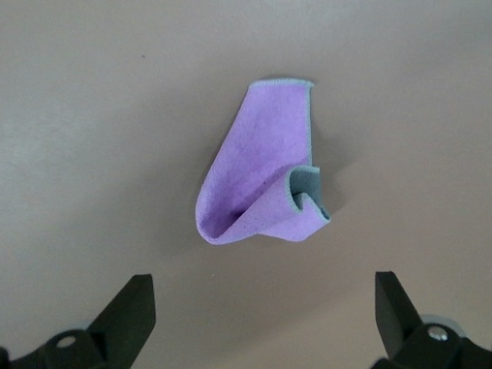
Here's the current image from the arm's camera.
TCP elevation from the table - 22.2 cm
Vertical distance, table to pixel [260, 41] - 0.0 cm
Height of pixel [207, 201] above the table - 2.8 cm
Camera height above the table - 36.3 cm
